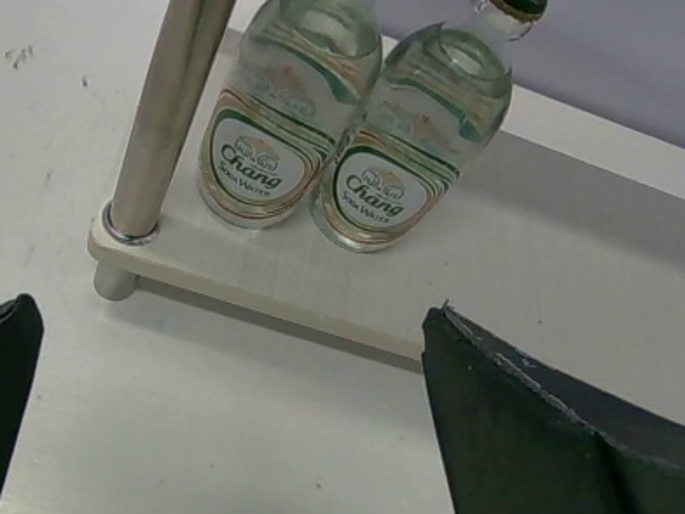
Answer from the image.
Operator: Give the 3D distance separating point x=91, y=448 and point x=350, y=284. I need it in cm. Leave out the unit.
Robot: 16.4
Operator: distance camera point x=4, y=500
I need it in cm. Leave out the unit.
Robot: 31.2
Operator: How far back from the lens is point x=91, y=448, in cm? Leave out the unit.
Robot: 34.2
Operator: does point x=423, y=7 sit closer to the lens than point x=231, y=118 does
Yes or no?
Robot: no
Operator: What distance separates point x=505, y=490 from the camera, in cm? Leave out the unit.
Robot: 10.6
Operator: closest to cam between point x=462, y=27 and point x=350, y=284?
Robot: point x=462, y=27
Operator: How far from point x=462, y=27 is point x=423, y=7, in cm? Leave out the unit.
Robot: 31.2
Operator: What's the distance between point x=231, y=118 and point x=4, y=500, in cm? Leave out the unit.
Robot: 21.4
